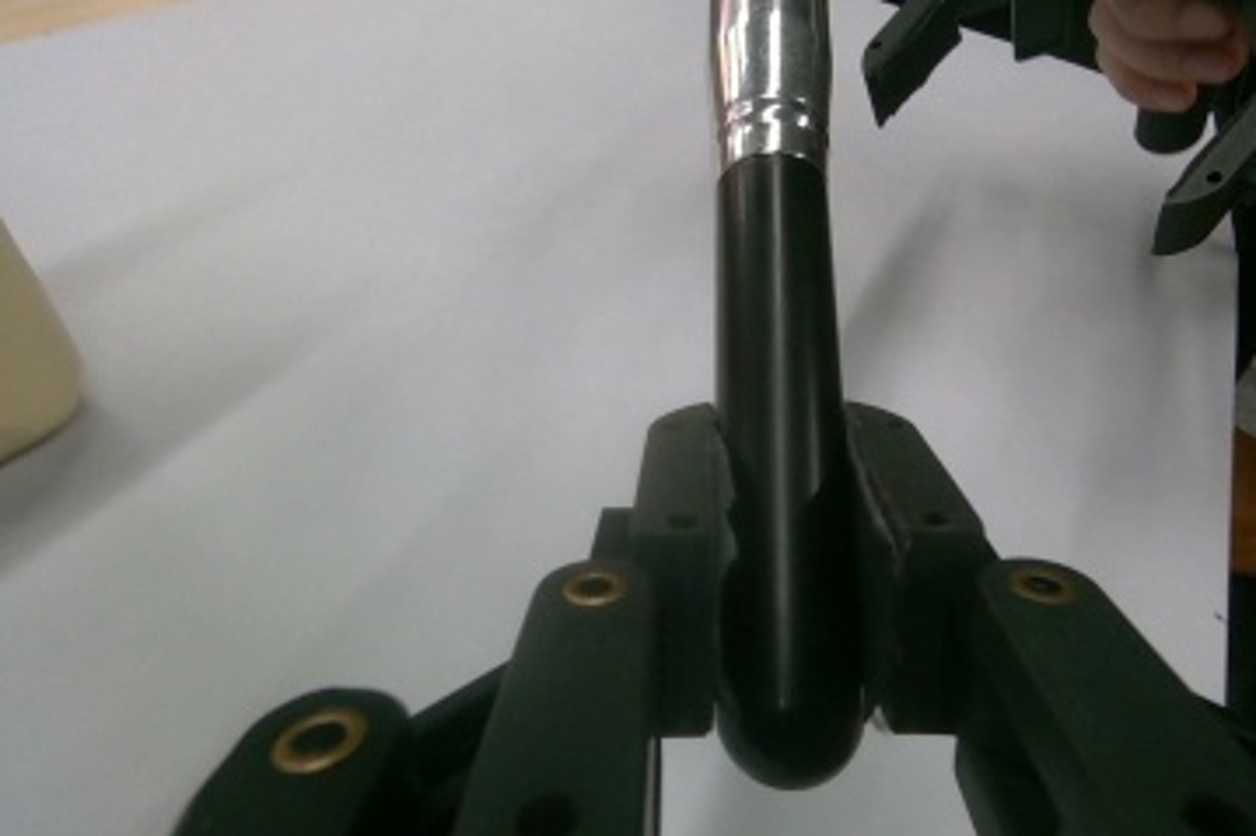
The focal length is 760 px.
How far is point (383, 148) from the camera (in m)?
0.309
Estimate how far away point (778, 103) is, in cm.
11.1
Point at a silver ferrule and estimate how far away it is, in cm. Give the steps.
Position in the image: (771, 43)
Edges: (715, 85), (830, 85)
Size in the image = 830 - 715 = 115 px
True size ≈ 1.9 cm
Distance = focal length · true size / size in the image = 760 · 1.9 / 115 = 12.6 cm
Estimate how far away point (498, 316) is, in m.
0.252
